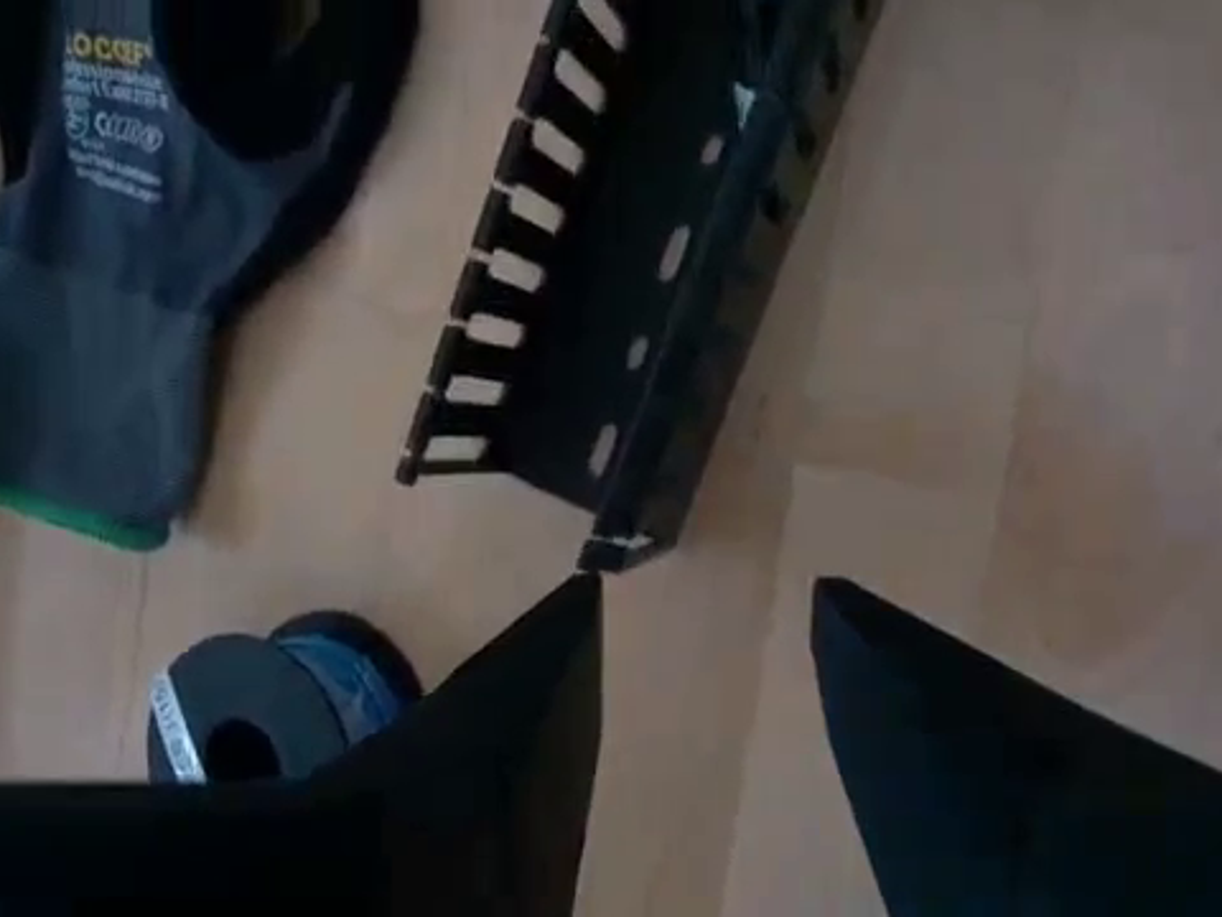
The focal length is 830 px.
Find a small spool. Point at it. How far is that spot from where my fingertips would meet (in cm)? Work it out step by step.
Where the fingertips would meet: at (719, 609), depth: about 11.0 cm
Small spool: at (255, 714), depth: about 20.4 cm
Forward = object depth - fingertip depth = 20.4 - 11.0 = 9.4 cm
Right of the fingertips: about -10.7 cm
Down from the fingertips: about 4.3 cm
Distance = sqrt(forward^2 + right^2 + down^2) = sqrt(9.4^2 + (-10.7)^2 + 4.3^2) = 14.9 cm
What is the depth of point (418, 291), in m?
0.224
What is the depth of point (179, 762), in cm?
21.3
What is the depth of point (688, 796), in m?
0.201
